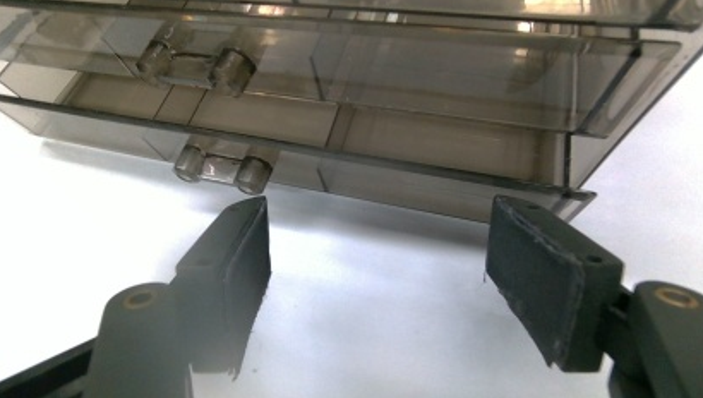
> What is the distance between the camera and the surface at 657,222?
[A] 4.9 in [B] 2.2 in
[A]
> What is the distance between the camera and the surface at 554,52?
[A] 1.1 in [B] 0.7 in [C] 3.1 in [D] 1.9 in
[C]
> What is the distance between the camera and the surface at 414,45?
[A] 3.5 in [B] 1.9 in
[A]
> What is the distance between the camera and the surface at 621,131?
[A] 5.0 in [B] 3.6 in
[B]
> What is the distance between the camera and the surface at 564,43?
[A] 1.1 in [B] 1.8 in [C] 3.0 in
[C]
